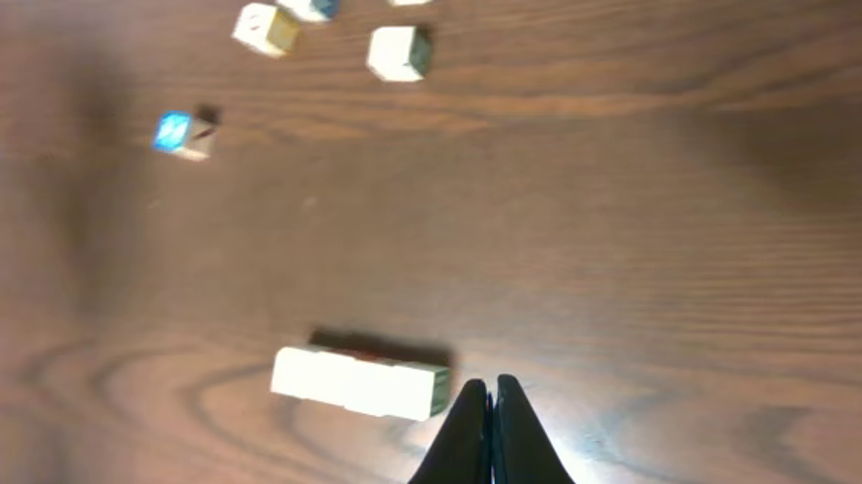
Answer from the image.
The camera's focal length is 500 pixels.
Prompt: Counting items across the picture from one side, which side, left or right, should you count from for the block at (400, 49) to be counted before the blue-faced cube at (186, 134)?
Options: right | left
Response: right

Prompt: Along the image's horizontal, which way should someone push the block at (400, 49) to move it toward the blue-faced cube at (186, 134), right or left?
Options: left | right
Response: left

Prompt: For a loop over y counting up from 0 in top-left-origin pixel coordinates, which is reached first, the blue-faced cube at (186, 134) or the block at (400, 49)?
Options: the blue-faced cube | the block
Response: the block

